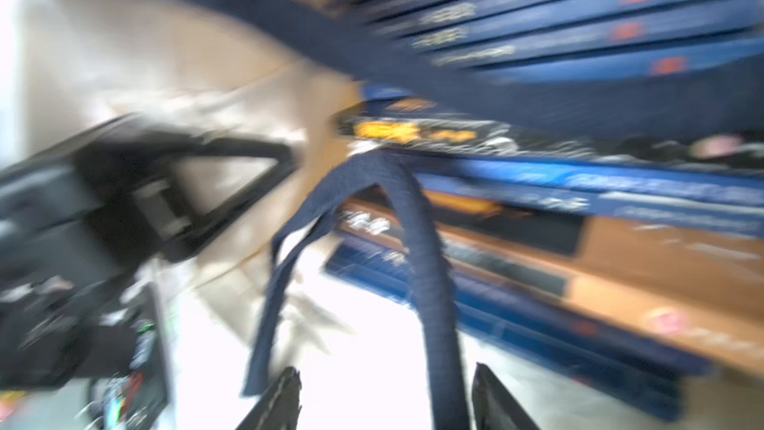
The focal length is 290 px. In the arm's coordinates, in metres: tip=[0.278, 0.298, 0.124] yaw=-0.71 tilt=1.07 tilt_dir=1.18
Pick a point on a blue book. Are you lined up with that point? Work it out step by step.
Blue book: pixel (719, 15)
Going straight down, the gripper lands at: (474, 388)
Error right in the image: about 0.125 m
Error up in the image: about 0.103 m
Image right, in the arm's axes = (cos(yaw), sin(yaw)) = (cos(-0.71), sin(-0.71)) = (0.758, -0.652)
Image up, in the arm's axes = (-sin(yaw), cos(yaw)) = (0.652, 0.758)
Move = error right * image right + error up * image up = 0.125 * (0.758, -0.652) + 0.103 * (0.652, 0.758) = (0.162, -0.003) m
New position = tip + move = (0.278, 0.298) + (0.162, -0.003) = (0.440, 0.295) m
Length of the move = sqrt(0.162^2 + (-0.003)^2) = 0.162 m
Lined up (within 0.02 m)? 0.162 >= 0.02, so no
